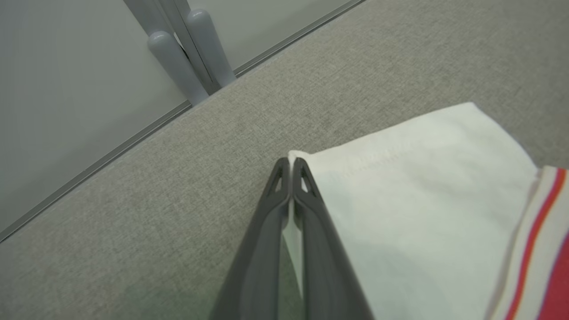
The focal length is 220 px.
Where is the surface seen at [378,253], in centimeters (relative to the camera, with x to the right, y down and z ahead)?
(4.4, 4.7, 9.9)

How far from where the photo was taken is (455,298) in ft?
0.290

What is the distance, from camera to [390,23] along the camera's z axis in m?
0.162

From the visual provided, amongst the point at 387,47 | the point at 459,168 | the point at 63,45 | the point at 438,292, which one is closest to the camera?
the point at 438,292

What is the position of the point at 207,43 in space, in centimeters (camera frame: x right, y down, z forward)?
(-13.6, -19.4, 38.1)

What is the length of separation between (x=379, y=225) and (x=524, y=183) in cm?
8.0

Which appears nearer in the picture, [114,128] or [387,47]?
[387,47]

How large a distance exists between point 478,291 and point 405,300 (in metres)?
0.033

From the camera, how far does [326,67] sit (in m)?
0.147

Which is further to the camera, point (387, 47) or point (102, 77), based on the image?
point (102, 77)

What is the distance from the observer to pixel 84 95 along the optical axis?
1.040ft

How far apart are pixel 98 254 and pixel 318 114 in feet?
0.448

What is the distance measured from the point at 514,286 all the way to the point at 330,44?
0.552 ft

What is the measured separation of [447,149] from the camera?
116 mm

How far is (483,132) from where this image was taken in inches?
4.75

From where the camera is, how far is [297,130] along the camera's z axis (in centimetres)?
12.6

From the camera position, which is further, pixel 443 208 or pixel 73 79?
pixel 73 79

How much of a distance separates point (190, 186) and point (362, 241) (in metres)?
0.091

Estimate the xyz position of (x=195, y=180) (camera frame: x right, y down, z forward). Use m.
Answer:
(-0.048, 0.015, 0.117)

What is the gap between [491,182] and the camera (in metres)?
0.107

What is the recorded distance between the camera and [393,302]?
90 mm

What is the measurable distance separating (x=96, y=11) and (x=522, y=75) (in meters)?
0.426

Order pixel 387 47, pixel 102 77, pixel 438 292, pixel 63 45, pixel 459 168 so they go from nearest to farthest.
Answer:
pixel 438 292, pixel 459 168, pixel 387 47, pixel 63 45, pixel 102 77
